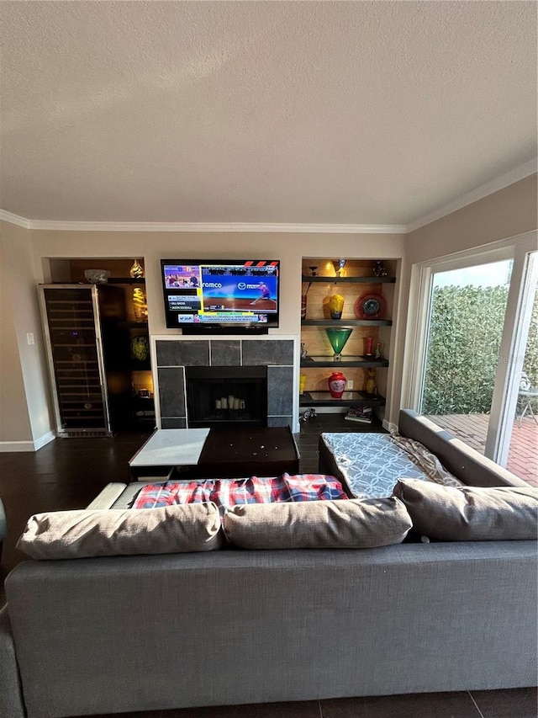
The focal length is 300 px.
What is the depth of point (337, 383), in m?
4.004
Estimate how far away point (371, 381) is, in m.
4.227
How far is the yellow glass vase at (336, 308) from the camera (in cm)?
385.5
